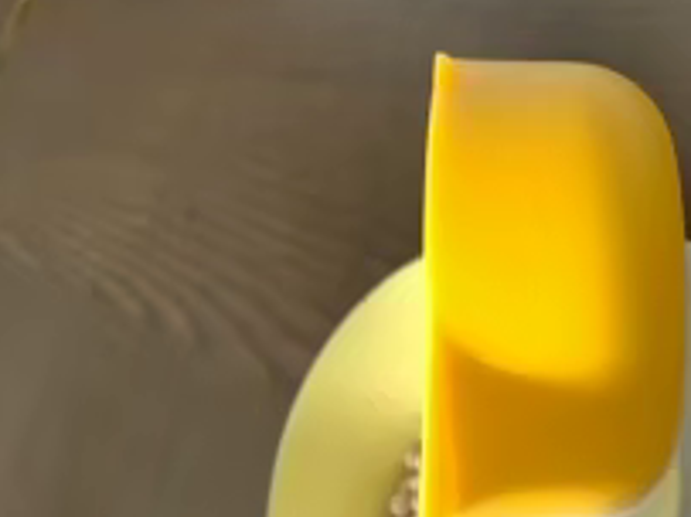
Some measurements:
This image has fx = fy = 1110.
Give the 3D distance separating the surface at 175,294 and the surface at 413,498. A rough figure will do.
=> Just about 0.29 metres.
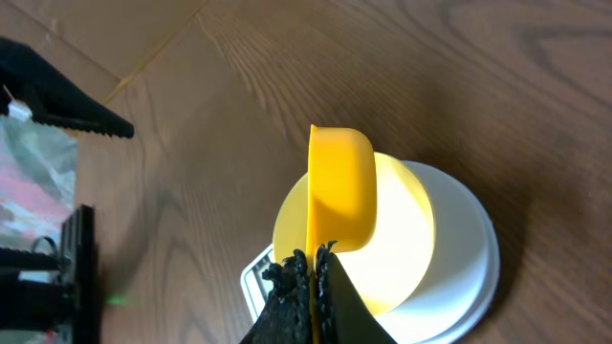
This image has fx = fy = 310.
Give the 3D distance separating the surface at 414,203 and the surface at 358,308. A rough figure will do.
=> Just about 0.15 metres.
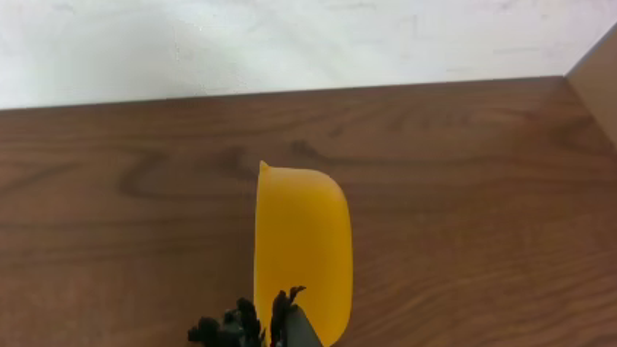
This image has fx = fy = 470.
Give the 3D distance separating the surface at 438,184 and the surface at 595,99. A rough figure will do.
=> Just about 0.27 metres.
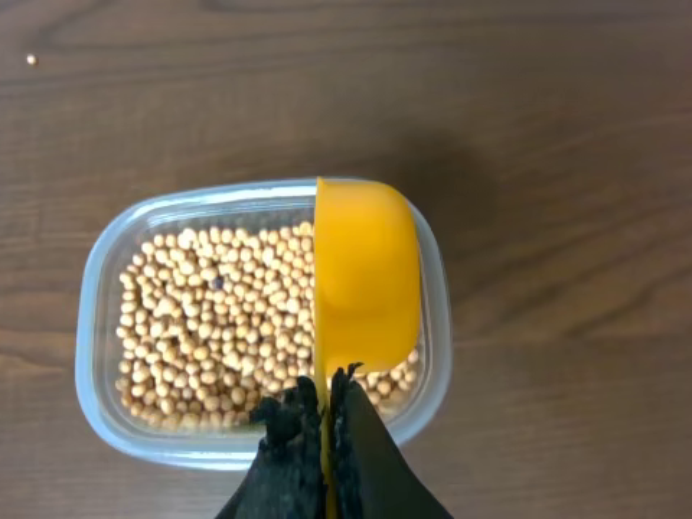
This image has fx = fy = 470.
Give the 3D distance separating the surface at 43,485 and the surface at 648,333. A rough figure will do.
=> Just about 0.34 metres.
